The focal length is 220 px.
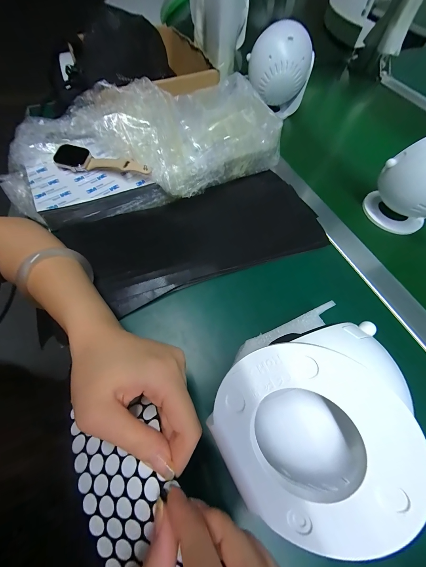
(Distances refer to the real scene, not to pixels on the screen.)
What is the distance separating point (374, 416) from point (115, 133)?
37.7 centimetres

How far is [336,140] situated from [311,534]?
37.58 inches

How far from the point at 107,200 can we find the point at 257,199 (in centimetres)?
21.7

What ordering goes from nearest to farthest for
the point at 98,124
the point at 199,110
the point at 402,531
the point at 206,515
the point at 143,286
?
the point at 402,531 < the point at 206,515 < the point at 143,286 < the point at 98,124 < the point at 199,110

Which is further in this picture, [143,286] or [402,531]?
[143,286]

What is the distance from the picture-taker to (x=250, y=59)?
40.7cm

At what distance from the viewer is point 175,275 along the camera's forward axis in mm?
260

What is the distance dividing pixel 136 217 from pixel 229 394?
276 mm

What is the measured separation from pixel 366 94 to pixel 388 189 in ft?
1.822

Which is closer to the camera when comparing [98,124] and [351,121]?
[98,124]

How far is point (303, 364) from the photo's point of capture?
10.1 cm

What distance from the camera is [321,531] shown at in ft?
0.310

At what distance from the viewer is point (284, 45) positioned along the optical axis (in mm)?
364

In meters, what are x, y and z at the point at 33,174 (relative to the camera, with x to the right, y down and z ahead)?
(-0.232, -0.141, 0.277)

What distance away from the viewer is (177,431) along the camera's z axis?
12.1 centimetres

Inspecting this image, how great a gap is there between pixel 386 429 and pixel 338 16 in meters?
1.341

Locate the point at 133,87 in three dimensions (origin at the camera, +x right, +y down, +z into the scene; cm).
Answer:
(-10.9, -26.8, 29.8)

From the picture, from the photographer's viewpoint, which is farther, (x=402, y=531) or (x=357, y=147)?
(x=357, y=147)

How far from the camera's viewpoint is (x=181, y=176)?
290mm

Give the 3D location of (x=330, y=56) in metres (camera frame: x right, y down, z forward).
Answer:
(0.676, -1.314, 1.299)

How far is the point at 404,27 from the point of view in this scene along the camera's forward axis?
0.520 m

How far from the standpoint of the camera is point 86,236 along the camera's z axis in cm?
29.5

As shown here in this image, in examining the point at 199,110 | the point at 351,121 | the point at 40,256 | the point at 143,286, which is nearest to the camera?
the point at 40,256
